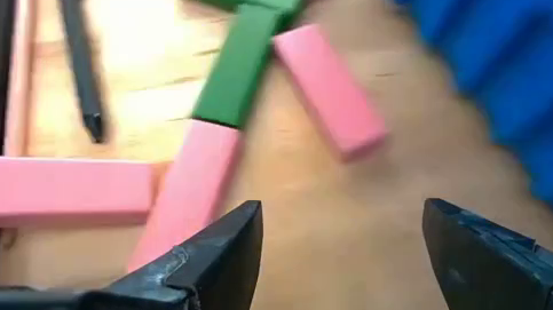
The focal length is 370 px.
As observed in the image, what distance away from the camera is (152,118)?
7.62 inches

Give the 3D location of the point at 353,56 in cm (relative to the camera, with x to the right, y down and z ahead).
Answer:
(4.4, -5.6, 20.7)

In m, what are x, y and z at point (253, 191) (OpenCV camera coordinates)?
(-0.010, 0.017, 0.175)

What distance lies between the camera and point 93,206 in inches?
6.28

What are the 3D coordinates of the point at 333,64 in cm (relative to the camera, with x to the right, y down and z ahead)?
(3.0, -4.7, 19.0)

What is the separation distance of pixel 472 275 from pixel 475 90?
128 mm

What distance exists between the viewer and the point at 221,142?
0.576ft

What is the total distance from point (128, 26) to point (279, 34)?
8.6 centimetres

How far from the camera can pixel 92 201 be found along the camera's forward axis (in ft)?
0.53

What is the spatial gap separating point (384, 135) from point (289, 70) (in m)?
0.06

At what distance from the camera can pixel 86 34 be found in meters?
0.21

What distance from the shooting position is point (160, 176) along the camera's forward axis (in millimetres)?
180

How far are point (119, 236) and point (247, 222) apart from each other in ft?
0.34

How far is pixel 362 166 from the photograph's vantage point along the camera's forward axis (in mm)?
179

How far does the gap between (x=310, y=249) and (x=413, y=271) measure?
0.152ft

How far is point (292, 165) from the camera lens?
0.590 ft

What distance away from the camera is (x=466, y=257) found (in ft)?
0.26

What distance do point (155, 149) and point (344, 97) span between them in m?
0.10
